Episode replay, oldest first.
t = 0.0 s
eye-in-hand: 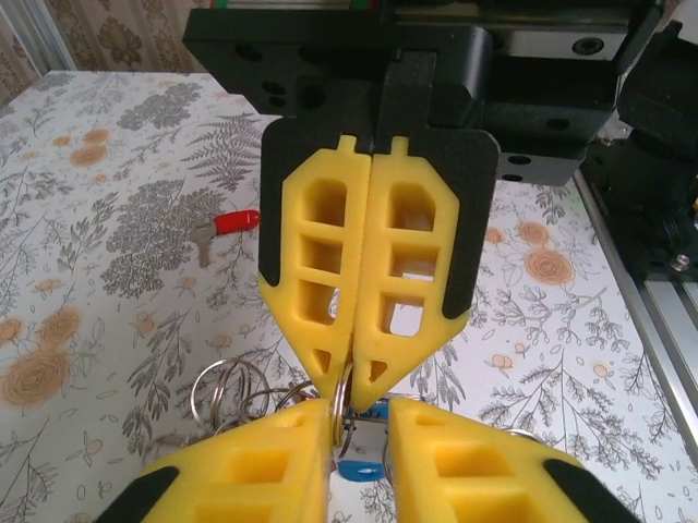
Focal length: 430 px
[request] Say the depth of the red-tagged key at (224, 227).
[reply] 38.7 cm
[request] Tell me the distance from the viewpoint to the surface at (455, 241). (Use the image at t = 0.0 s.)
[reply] 9.2 cm
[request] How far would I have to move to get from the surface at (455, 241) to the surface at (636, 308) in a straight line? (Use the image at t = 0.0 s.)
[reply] 31.0 cm
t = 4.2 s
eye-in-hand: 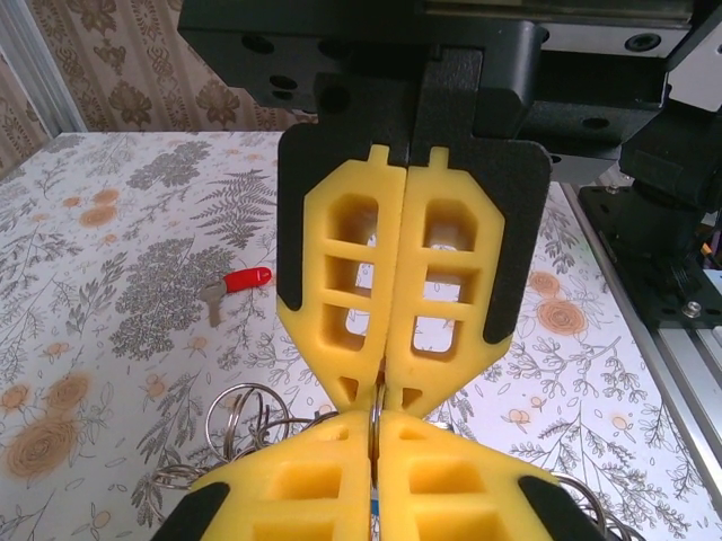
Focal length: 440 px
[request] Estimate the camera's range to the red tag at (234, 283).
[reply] 40.0 cm
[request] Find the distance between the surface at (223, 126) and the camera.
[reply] 70.3 cm
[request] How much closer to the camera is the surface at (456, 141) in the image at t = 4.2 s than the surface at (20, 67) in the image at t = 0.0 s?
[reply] 54.7 cm
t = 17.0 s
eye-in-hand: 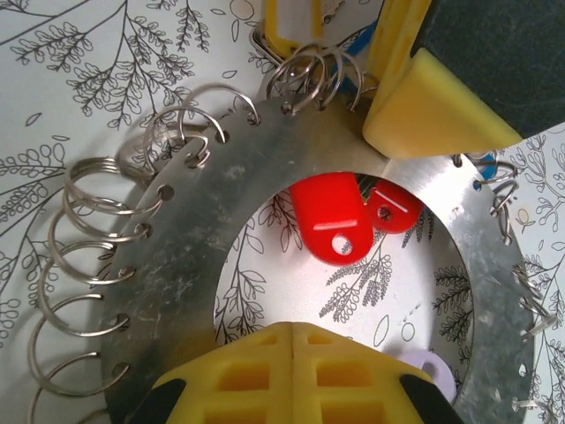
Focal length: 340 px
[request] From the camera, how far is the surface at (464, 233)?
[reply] 12.6 cm
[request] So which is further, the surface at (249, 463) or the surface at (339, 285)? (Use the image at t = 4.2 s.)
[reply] the surface at (339, 285)
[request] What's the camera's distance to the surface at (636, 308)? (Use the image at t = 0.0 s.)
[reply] 32.7 cm
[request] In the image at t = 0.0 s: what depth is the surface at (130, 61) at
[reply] 67.2 cm
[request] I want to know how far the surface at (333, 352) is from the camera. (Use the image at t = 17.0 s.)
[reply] 7.3 cm
